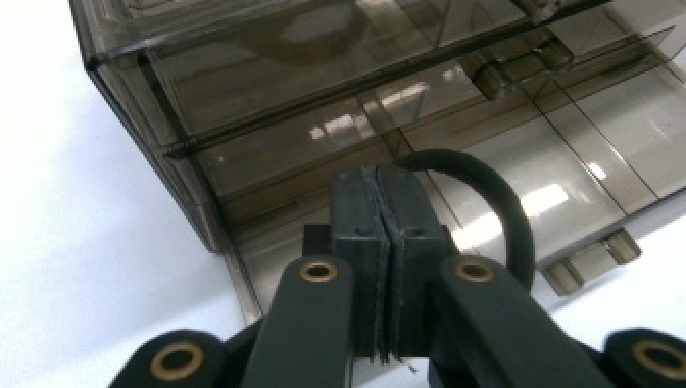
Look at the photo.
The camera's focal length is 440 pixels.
Depth of pixel column 205, row 143 from the viewer? Answer in a sentence. -> The camera's distance to pixel column 205, row 143 comes out to 111 millimetres.
How far does pixel column 45, row 331 lie from the point of view of this shot? Answer in a sentence. -> From where the picture was taken, pixel column 45, row 331 is about 154 millimetres away.
Quick one: depth of pixel column 358, row 27? Answer in a sentence. -> From the lens, pixel column 358, row 27 is about 103 millimetres away.
I want the one farther from the camera, pixel column 609, row 278 or pixel column 488, row 70. Answer in a sentence. -> As for pixel column 609, row 278 and pixel column 488, row 70, the farther away is pixel column 609, row 278.
Tell me how far into the scene pixel column 315, row 78 sits, measured from the camera. Answer in a sentence. -> The camera sees pixel column 315, row 78 at a depth of 110 millimetres.
Let me know the depth of pixel column 192, row 199. Answer in a sentence. -> The camera sees pixel column 192, row 199 at a depth of 129 millimetres.
Measure the straight-line distance from pixel column 358, row 27 to pixel column 205, row 143. Answer in a sentence. -> Measured point to point, pixel column 358, row 27 and pixel column 205, row 143 are 48 millimetres apart.
